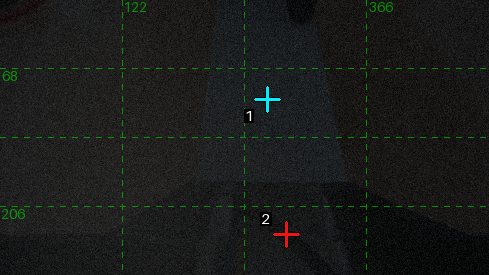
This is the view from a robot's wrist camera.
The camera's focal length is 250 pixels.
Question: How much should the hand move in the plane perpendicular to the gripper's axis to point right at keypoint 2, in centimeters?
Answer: 0.7 right, then 1.7 down

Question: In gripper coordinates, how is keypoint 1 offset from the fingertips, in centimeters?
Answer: 0.2 left, then 3.6 up, then 0.3 forward

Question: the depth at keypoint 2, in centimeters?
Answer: 10.4

